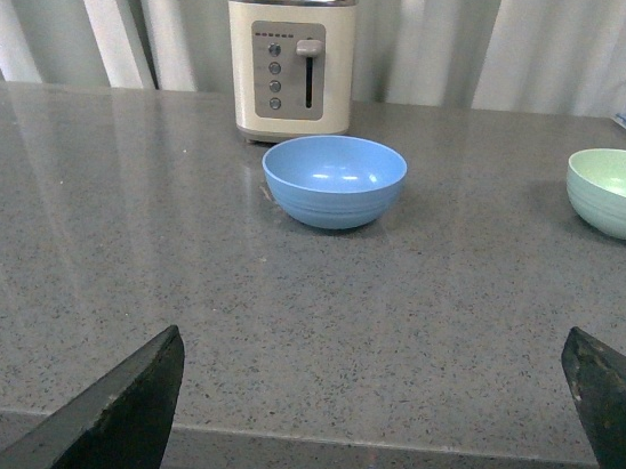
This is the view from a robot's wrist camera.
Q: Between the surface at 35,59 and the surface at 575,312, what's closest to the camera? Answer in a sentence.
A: The surface at 575,312 is in front.
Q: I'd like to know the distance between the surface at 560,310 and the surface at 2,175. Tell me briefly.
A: Somewhere around 58.2 centimetres.
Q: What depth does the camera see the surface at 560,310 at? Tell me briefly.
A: Somewhere near 32.9 centimetres.
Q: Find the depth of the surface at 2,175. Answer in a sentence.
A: The surface at 2,175 sits about 52.4 centimetres away.
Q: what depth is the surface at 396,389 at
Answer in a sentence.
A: It's roughly 26.4 centimetres from the lens.
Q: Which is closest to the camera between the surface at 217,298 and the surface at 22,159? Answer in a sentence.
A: The closer one is the surface at 217,298.
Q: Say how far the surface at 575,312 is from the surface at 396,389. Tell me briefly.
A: Roughly 16.2 centimetres.
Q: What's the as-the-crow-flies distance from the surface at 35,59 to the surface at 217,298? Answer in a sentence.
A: That's roughly 77.3 centimetres.
